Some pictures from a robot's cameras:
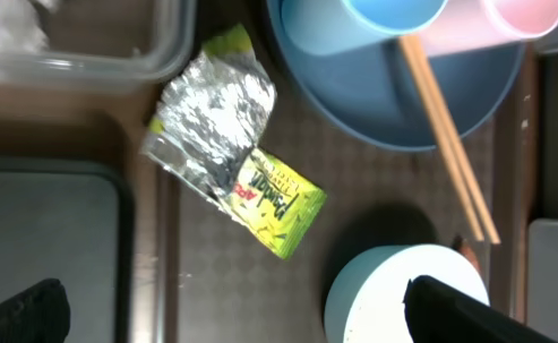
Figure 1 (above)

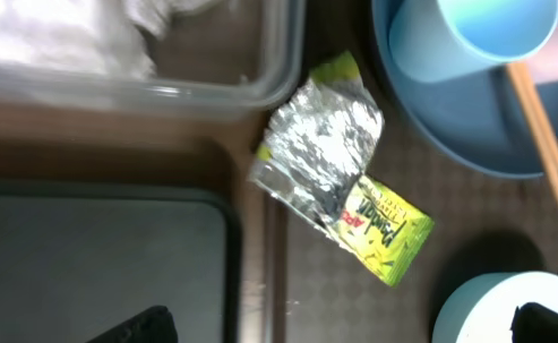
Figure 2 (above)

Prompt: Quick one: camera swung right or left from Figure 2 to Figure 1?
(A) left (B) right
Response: B

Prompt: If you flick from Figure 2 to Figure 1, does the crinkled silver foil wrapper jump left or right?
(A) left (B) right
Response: A

